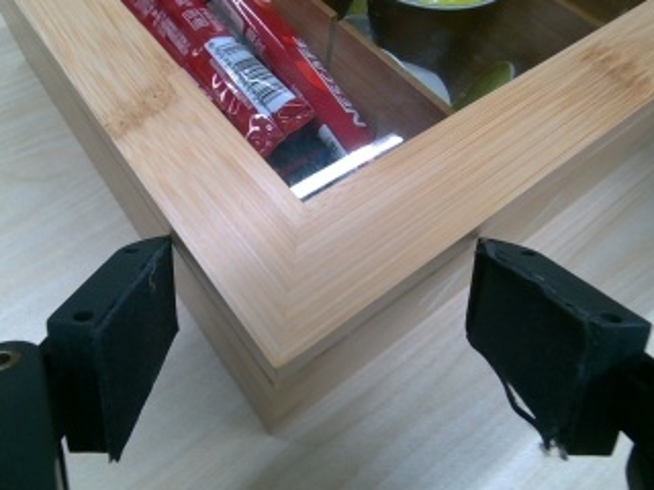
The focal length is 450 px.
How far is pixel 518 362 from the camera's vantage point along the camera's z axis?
8.6 cm

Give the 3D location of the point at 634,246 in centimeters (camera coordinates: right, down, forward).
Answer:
(13.0, 0.0, 20.1)

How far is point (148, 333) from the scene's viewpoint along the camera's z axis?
0.08 m

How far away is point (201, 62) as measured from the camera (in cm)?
13.9

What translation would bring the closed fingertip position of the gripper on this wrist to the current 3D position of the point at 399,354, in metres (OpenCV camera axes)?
(0.027, 0.032, 0.051)

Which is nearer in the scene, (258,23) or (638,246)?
(258,23)

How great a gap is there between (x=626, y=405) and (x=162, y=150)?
93mm

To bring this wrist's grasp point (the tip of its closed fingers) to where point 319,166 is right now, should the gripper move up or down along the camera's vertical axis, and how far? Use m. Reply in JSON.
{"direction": "up", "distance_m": 0.031}

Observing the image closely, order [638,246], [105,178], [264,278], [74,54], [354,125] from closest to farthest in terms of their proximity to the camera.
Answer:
[264,278], [74,54], [354,125], [105,178], [638,246]

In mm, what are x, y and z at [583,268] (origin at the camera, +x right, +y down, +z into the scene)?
(105, 10, 192)

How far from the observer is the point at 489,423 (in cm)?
15.7

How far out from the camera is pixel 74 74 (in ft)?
0.33

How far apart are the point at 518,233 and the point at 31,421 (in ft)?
0.45

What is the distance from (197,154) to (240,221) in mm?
19

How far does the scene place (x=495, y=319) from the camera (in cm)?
9.2

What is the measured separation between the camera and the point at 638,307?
18.6 centimetres

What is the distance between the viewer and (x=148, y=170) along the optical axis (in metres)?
0.09

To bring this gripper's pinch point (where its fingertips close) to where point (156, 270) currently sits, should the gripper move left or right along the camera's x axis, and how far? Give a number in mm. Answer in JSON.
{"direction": "left", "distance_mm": 32}

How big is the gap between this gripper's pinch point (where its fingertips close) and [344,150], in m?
0.04

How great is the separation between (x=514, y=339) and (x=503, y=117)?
0.167 feet

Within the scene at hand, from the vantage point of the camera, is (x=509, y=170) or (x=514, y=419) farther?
(x=514, y=419)

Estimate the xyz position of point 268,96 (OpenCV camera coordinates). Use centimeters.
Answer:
(-1.8, -4.5, 13.5)

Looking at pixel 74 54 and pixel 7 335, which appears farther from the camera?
pixel 7 335

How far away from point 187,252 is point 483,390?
12.4 cm

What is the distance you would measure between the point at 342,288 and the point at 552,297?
0.114 ft

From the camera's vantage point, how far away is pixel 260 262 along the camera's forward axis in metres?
0.08

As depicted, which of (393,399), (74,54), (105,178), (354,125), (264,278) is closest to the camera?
(264,278)
